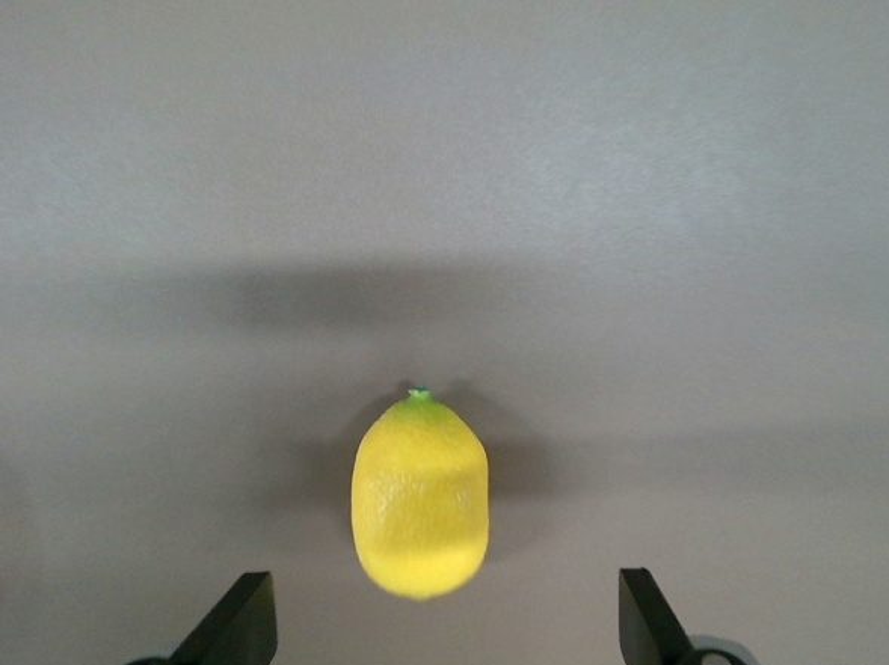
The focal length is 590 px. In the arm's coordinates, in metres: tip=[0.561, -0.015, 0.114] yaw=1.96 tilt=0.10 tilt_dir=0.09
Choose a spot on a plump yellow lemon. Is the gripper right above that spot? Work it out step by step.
Plump yellow lemon: at (420, 505)
Going straight down, the gripper lands at: (462, 481)
Offset right in the image ≈ -0.015 m
Offset up in the image ≈ -0.008 m
Image right, in the arm's axes = (cos(yaw), sin(yaw)) = (cos(1.96), sin(1.96)) = (-0.379, 0.925)
Image up, in the arm's axes = (-sin(yaw), cos(yaw)) = (-0.925, -0.379)
Move = offset right · image right + offset up · image up = -0.015 · (-0.379, 0.925) + (-0.008) · (-0.925, -0.379) = (0.013, -0.011) m
Target = tip + move = (0.561, -0.015) + (0.013, -0.011) = (0.574, -0.026) m
Distance to move = √(0.013² + (-0.011)²) = 0.017 m
Lined up (within 0.02 m)? 0.017 < 0.02, so yes
